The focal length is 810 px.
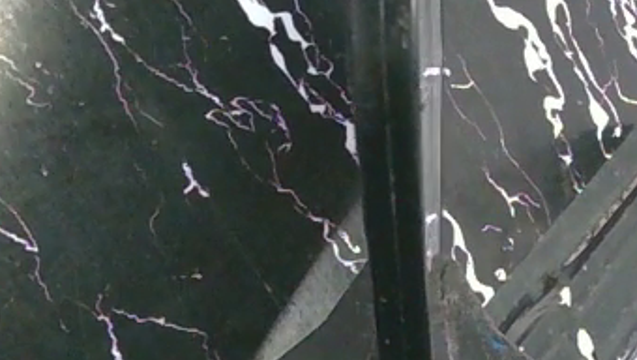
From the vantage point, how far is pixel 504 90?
43.1 cm

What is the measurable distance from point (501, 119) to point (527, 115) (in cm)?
2.2

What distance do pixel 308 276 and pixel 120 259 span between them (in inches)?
3.12

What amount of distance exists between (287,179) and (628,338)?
242 mm

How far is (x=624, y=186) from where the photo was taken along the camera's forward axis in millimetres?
480

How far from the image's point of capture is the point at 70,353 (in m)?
0.28

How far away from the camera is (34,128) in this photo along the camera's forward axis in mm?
291

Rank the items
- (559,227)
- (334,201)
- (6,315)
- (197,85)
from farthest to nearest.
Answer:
(559,227) > (334,201) > (197,85) > (6,315)

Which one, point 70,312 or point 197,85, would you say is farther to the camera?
point 197,85

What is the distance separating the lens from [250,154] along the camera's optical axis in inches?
13.24

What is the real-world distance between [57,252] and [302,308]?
0.328 feet

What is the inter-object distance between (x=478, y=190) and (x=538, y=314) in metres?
0.08

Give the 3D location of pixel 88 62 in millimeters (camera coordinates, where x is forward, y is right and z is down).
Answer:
(305, -82, -42)

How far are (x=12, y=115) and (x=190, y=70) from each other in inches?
2.73

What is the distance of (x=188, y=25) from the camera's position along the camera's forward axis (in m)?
0.33

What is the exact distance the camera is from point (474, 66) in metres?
0.42

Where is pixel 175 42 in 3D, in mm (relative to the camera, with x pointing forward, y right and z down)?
(326, -55, -54)

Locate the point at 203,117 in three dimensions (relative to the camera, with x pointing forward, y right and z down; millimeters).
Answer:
(328, -44, -25)

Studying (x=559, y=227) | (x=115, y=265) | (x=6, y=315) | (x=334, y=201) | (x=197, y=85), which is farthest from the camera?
(x=559, y=227)

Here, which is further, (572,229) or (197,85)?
(572,229)

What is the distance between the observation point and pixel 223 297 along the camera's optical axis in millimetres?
319

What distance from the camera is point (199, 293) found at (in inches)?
12.33

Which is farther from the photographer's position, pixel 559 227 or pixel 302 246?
pixel 559 227
